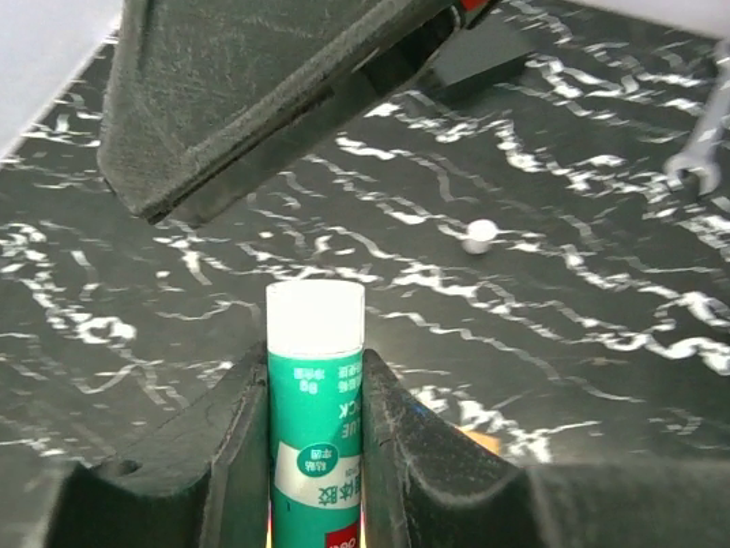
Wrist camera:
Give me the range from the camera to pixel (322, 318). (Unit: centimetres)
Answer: roughly 10.8 cm
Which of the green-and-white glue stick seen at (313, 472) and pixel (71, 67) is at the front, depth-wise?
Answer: the green-and-white glue stick seen at (313, 472)
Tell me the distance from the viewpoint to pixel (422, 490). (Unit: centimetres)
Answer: roughly 6.3 cm
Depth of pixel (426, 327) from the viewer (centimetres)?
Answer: roughly 46.0 cm
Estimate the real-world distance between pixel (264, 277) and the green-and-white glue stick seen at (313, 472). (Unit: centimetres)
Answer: roughly 36.8 cm
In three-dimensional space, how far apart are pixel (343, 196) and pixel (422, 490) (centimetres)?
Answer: roughly 46.4 cm
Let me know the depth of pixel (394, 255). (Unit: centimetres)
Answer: roughly 49.1 cm
